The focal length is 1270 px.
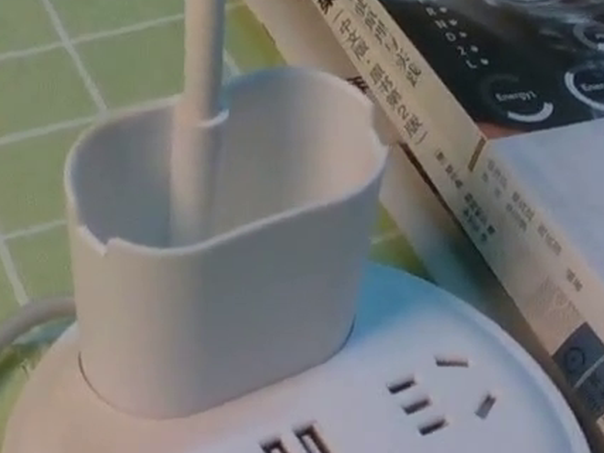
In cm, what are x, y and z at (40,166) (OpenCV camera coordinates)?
(-8.1, -1.9, 39.0)

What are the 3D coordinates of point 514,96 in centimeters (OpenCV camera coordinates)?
(5.9, -3.6, 36.6)

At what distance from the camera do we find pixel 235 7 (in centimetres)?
45.0

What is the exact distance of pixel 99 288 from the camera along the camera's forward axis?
0.265m

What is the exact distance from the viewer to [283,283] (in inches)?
10.79

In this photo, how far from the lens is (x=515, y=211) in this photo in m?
0.343

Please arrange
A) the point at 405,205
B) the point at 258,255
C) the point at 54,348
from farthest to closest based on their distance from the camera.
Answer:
the point at 405,205 > the point at 54,348 > the point at 258,255

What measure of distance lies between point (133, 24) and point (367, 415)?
7.76 inches

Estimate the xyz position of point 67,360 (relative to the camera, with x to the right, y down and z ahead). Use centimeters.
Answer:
(-5.7, 3.2, 30.5)

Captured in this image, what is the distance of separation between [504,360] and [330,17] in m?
0.149

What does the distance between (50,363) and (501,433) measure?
0.355 ft

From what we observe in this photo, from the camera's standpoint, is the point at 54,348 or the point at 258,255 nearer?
the point at 258,255

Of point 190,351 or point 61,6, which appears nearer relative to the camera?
point 190,351

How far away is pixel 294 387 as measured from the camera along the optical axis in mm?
301

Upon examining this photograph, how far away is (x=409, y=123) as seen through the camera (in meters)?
0.385

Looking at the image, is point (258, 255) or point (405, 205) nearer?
point (258, 255)

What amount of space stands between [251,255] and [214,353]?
1.14 inches

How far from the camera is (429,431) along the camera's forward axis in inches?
11.79

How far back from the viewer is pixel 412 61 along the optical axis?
14.88 inches

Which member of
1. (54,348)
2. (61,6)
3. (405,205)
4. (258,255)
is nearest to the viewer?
(258,255)

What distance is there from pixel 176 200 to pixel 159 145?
1.5 cm

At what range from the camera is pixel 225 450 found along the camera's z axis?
287 millimetres
